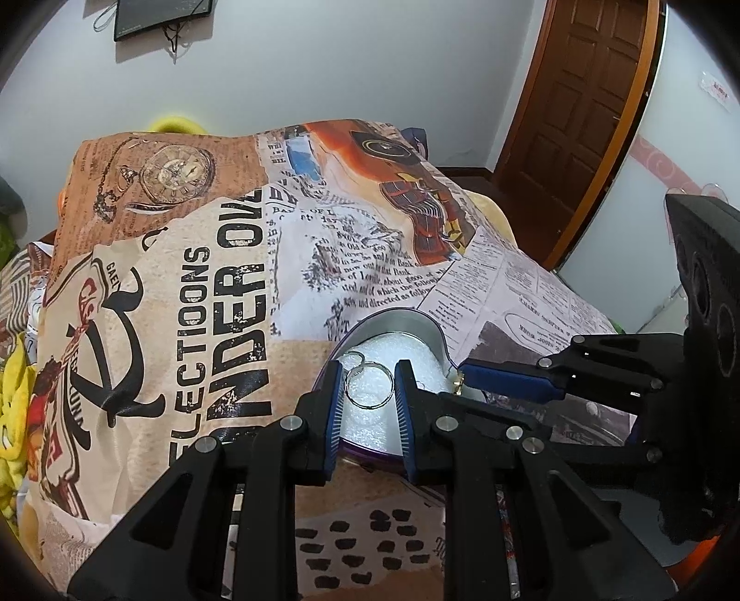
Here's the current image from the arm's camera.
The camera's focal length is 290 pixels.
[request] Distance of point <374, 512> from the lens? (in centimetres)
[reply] Point <374, 512> sits about 12.1 centimetres away.
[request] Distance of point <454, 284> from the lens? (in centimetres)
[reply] Point <454, 284> sits about 25.0 centimetres away.
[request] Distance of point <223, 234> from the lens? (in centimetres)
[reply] Point <223, 234> sits about 21.8 centimetres away.
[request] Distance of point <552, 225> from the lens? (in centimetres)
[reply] Point <552, 225> sits about 155.3 centimetres away.
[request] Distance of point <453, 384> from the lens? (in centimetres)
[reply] Point <453, 384> sits about 16.0 centimetres away.
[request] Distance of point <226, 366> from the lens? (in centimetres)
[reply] Point <226, 366> sits about 15.5 centimetres away.
